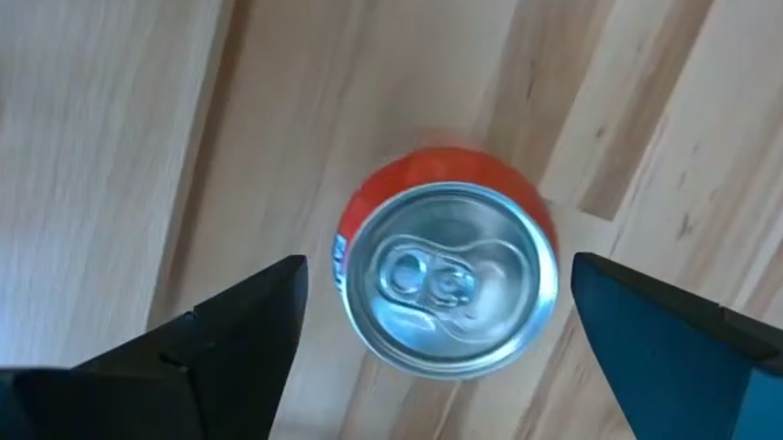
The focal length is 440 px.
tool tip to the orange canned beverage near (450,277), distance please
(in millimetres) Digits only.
3

